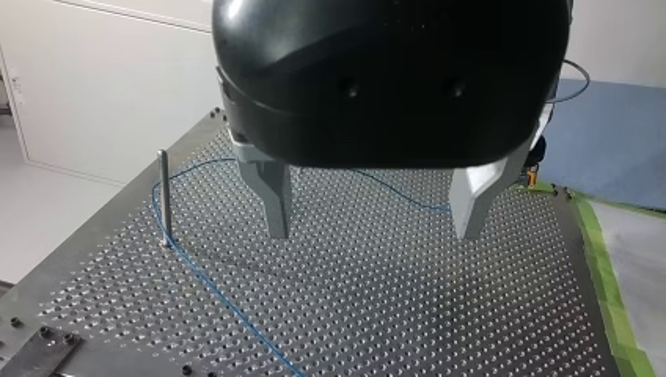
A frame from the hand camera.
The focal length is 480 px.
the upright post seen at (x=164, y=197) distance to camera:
26.0 inches
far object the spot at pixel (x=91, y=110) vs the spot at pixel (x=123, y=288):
the spot at pixel (x=91, y=110)
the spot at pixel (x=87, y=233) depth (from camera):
27.7 inches
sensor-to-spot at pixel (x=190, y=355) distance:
22.0 inches
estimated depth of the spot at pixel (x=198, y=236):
28.9 inches
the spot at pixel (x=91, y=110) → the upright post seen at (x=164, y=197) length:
52.1 inches
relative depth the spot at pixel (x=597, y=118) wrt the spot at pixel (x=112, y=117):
-25.7 inches
